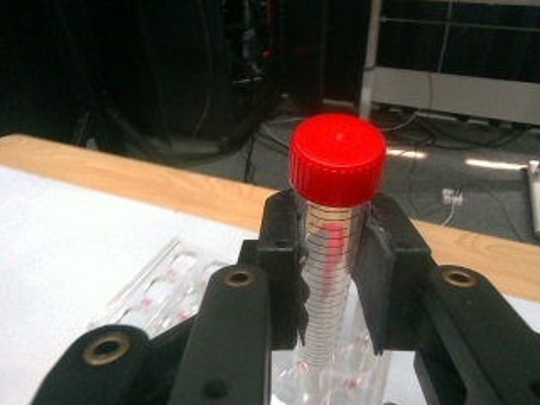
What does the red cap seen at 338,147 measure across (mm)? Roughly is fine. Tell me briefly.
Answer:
17 mm or so.
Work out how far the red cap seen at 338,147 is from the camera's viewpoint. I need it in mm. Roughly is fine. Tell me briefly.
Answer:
It's about 66 mm away.
